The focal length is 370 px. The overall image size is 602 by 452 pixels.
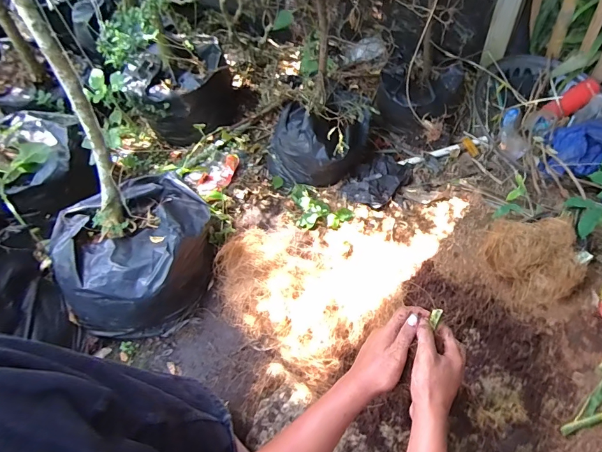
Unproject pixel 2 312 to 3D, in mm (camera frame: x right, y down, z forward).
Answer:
(-553, 162, 752)

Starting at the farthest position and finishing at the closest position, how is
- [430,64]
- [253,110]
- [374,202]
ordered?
1. [253,110]
2. [430,64]
3. [374,202]

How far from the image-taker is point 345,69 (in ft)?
4.526

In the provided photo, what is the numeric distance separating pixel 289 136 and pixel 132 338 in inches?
24.47

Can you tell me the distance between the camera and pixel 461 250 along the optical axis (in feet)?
2.927

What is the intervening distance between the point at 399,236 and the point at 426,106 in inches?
16.64

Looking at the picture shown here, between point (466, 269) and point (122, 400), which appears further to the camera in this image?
point (466, 269)

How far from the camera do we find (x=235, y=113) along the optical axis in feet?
4.353

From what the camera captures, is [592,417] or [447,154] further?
[447,154]

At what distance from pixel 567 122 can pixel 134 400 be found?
1.207 metres

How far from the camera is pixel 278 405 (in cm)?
74.1

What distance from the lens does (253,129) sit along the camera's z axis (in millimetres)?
1263

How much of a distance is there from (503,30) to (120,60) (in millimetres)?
1073

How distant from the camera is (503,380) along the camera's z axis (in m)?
0.718

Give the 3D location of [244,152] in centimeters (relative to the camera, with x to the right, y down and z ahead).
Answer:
(-17.4, -23.4, 119.3)

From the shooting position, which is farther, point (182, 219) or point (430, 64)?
point (430, 64)

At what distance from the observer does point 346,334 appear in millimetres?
774

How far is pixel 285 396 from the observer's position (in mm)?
748

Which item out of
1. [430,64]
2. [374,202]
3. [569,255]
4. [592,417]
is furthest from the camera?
[430,64]

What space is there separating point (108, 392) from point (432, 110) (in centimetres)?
104.8

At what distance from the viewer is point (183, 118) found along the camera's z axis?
115.3 cm

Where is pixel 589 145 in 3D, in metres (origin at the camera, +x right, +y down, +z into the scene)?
(0.725, -0.203, 0.855)

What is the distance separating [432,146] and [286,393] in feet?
2.593
